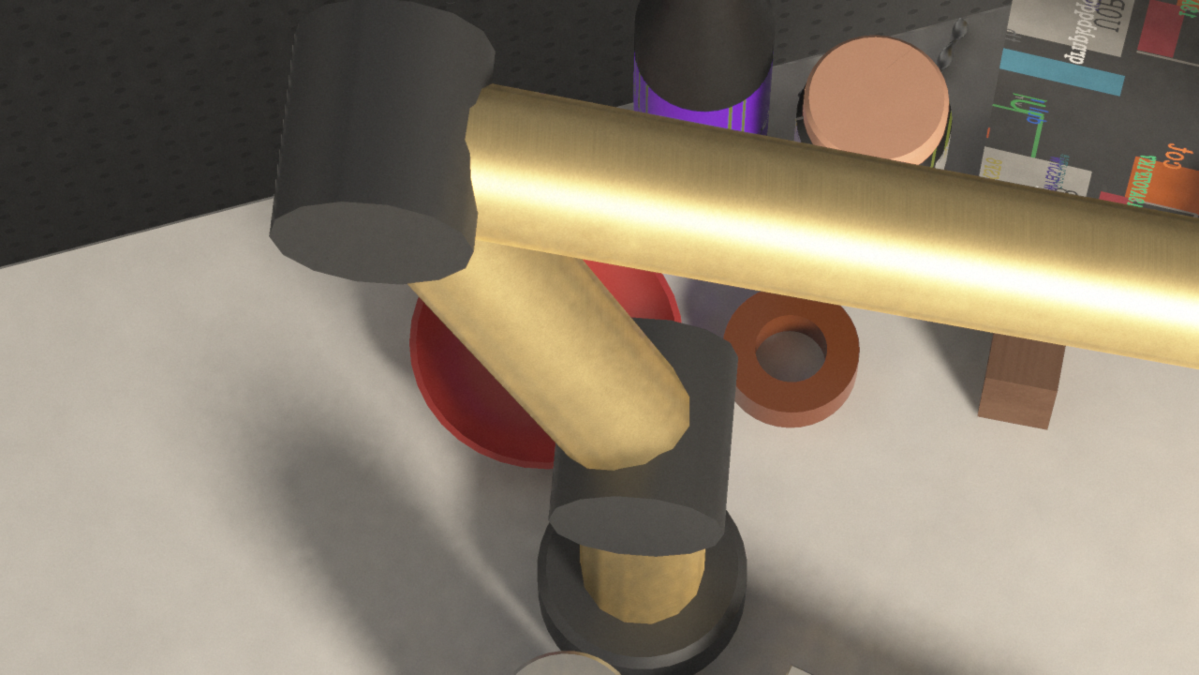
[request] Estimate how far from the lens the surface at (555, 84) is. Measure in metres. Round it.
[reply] 2.6
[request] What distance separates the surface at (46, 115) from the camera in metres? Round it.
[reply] 2.4
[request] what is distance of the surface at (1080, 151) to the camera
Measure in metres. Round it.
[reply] 1.8
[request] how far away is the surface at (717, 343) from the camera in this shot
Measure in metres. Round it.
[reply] 1.7
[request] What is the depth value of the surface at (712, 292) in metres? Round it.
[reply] 1.9
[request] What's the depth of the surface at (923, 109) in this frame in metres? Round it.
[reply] 1.8
